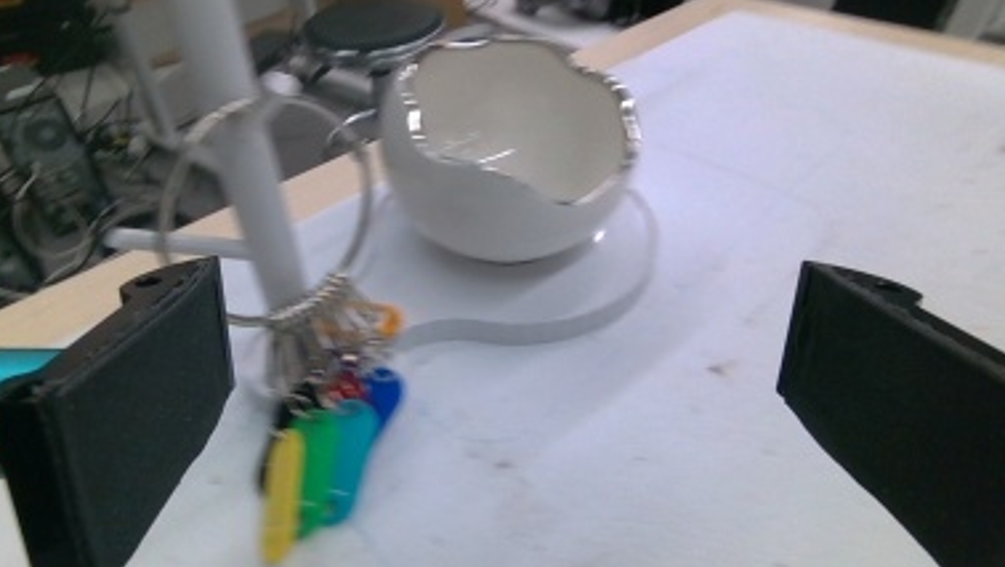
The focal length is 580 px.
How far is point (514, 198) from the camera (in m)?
0.258
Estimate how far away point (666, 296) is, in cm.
31.4
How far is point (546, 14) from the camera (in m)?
2.479
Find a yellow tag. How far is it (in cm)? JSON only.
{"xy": [288, 451], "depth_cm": 21.1}
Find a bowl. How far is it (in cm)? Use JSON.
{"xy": [506, 123], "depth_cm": 34.3}
